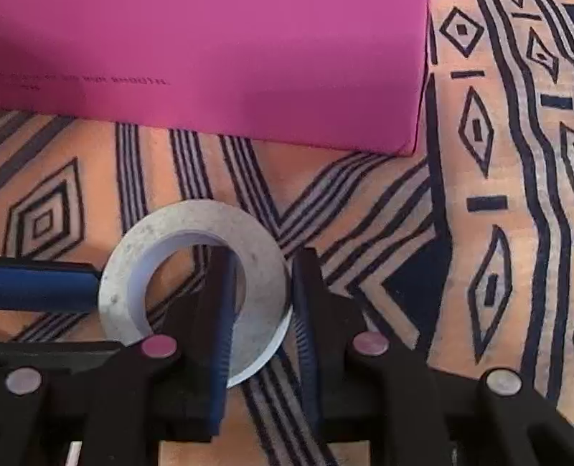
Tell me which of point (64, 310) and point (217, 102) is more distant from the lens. point (217, 102)
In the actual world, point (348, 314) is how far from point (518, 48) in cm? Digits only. 16.2
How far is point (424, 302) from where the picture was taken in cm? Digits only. 13.2
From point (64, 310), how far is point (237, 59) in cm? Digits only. 10.2
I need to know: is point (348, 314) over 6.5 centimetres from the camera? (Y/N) Y
